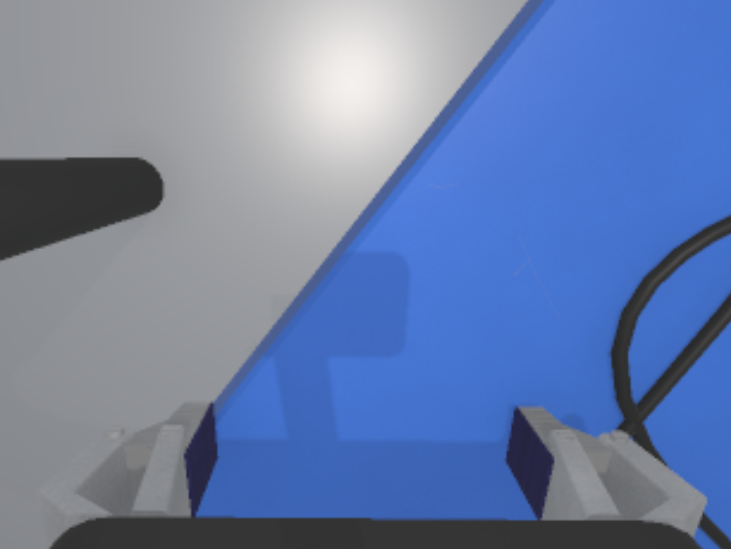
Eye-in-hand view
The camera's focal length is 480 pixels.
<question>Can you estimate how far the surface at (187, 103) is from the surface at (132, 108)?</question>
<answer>Roughly 8.6 cm</answer>
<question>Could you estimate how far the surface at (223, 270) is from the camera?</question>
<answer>Roughly 83.5 cm</answer>
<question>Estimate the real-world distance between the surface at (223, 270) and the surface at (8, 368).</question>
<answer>Roughly 46.2 cm</answer>
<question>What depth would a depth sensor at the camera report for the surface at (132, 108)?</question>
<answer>Roughly 76.9 cm</answer>
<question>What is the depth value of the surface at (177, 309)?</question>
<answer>Roughly 84.4 cm</answer>
